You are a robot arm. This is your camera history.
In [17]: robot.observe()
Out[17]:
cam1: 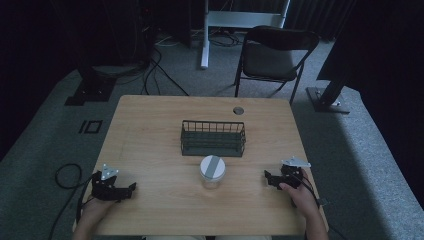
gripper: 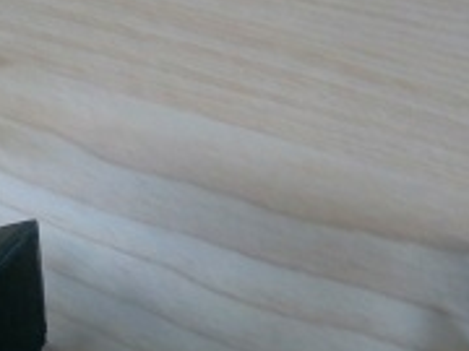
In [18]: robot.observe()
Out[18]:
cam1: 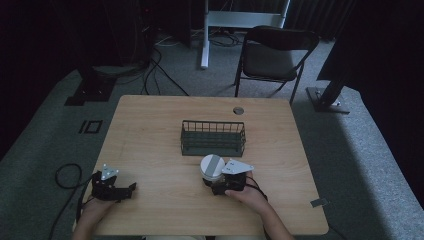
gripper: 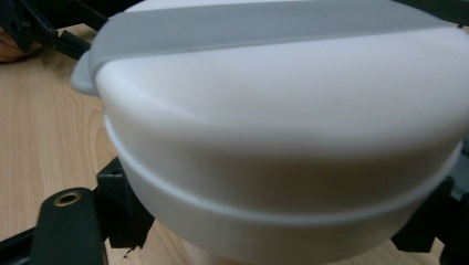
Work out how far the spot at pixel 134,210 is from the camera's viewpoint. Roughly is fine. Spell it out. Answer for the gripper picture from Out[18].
seven centimetres
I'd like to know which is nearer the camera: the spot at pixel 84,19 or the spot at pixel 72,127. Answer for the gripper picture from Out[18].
the spot at pixel 72,127
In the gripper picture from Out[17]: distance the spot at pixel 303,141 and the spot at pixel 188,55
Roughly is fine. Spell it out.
four centimetres
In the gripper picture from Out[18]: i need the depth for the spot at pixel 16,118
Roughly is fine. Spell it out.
twenty-two centimetres
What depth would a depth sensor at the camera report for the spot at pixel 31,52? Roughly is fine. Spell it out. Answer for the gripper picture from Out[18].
thirty-one centimetres
